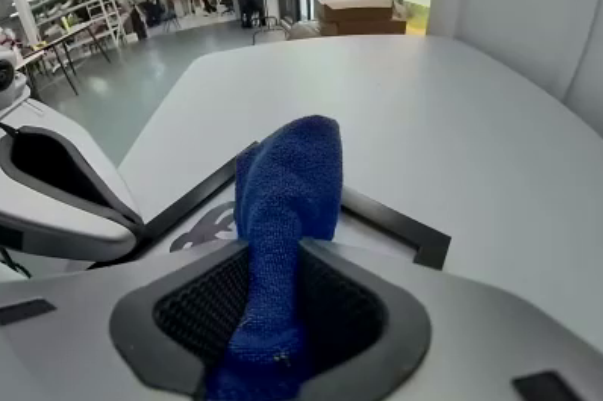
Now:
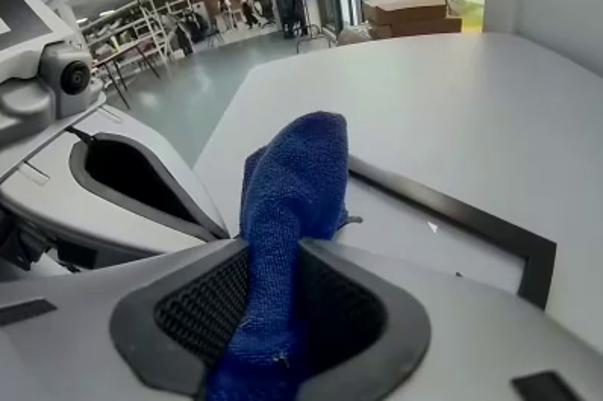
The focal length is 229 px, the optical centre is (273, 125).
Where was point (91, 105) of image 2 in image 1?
[16, 99]
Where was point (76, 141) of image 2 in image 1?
[2, 135]
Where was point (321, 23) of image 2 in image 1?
[280, 15]
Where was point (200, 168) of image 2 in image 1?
[130, 159]
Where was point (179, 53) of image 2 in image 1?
[132, 37]
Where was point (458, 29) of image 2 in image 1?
[402, 31]
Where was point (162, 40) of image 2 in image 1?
[116, 22]
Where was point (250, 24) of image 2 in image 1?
[208, 11]
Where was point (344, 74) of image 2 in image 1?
[280, 70]
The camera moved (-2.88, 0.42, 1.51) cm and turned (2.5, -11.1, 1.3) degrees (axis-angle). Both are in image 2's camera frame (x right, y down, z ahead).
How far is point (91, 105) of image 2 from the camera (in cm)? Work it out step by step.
Same point in image 1: (16, 99)
Lens distortion: too large to triangulate
Depth by eye ≈ 11.5 cm
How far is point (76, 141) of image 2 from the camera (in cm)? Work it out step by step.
Same point in image 1: (2, 135)
Lens distortion: too large to triangulate
Depth by eye ≈ 9.3 cm
